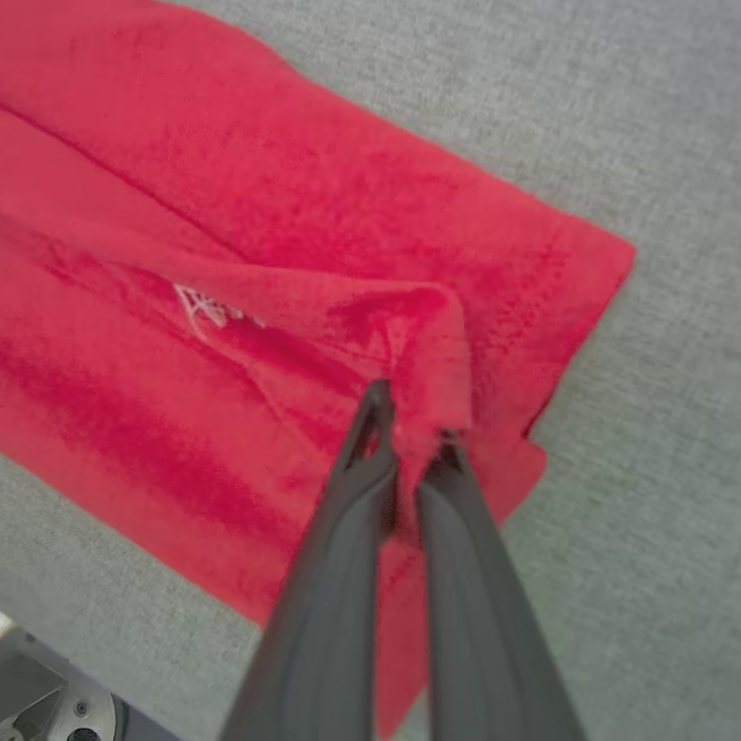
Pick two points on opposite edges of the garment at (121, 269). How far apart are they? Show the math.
True size: about 13.4 cm
Edge pixels: (15, 459), (251, 38)
Size in the image = sqrt((251 - 15)^2 + (459 - 38)^2) = 483 px
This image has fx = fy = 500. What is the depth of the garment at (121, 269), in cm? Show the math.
Distance = focal length * true size / size in the image = 500 * 13.4 / 483 = 13.9 cm
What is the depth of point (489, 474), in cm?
12.1
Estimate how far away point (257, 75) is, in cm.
13.1
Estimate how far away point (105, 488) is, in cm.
13.6
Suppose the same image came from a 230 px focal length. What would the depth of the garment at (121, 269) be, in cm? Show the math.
Distance = focal length * true size / size in the image = 230 * 13.4 / 483 = 6.4 cm
